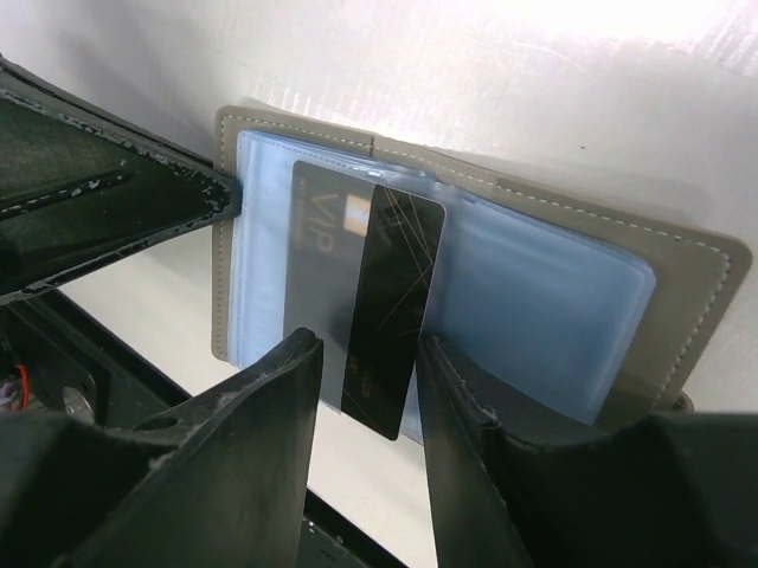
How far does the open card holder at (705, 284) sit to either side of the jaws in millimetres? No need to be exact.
Right: 85 mm
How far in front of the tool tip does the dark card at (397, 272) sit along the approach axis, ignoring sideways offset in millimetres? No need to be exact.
12 mm
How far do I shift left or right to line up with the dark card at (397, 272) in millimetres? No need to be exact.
Right: 9 mm
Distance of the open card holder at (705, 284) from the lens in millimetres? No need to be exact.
116 mm
